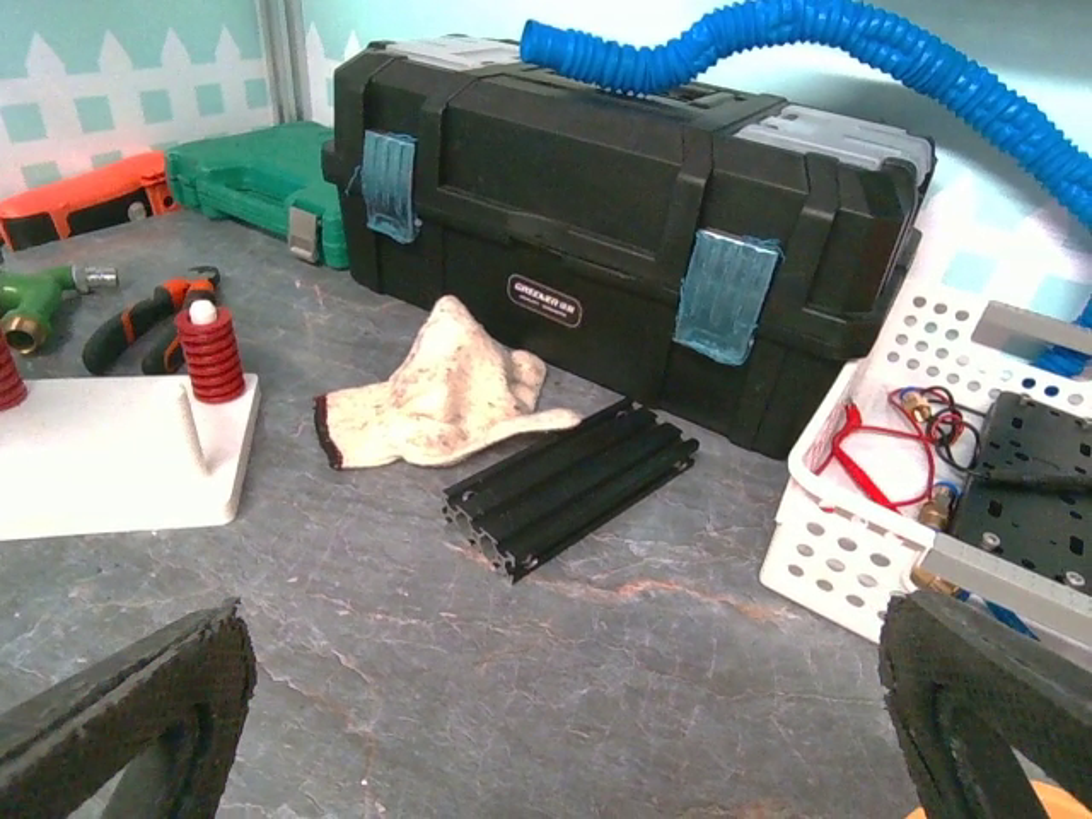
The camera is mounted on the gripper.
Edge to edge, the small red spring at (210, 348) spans 27 mm.
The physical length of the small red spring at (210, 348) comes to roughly 61 mm.
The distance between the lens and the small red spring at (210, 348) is 365 mm.
